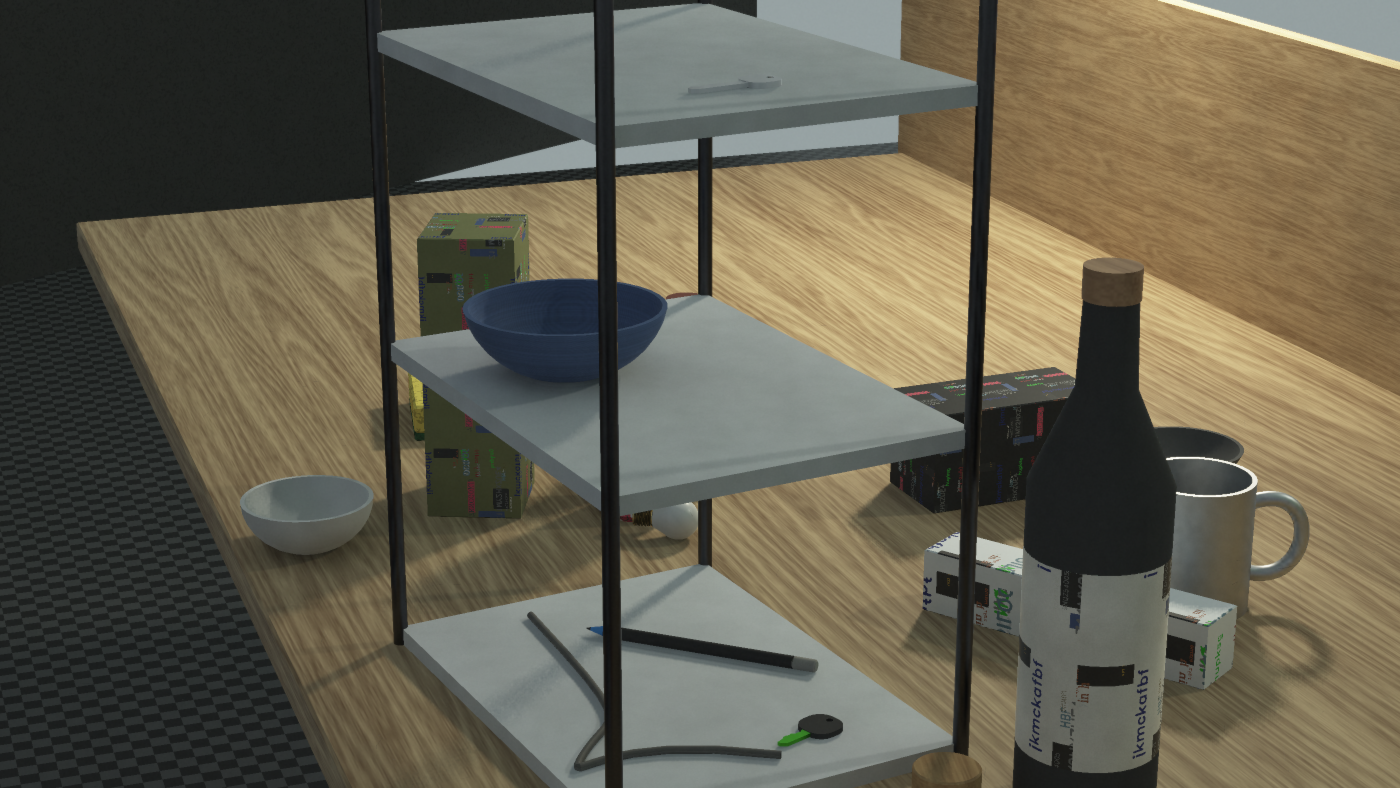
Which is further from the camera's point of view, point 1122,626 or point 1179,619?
point 1179,619

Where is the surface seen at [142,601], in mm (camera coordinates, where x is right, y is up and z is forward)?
(-834, -310, 3548)

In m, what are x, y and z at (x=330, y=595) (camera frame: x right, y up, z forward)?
(-0.241, -0.131, 1.546)

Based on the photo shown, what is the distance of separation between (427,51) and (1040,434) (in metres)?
0.602

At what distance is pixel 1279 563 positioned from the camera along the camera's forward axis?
4.994 feet

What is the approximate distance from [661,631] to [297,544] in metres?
0.279

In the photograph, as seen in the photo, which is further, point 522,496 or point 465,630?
point 522,496

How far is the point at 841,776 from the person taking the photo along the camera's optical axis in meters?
1.288

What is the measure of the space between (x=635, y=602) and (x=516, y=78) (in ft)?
1.360

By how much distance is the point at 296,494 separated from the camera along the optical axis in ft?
5.441

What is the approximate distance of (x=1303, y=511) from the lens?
59.44 inches

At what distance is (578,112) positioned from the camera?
1.140 m

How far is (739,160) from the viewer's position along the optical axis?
634.9 centimetres

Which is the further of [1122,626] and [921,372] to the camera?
[921,372]

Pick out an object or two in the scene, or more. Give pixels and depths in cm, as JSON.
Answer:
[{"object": "bowl", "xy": [560, 317], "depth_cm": 140.1}, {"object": "pen", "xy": [715, 649], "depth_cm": 142.7}]

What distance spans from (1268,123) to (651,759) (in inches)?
40.23

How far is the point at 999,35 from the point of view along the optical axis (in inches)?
99.31

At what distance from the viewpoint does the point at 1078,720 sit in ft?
3.994
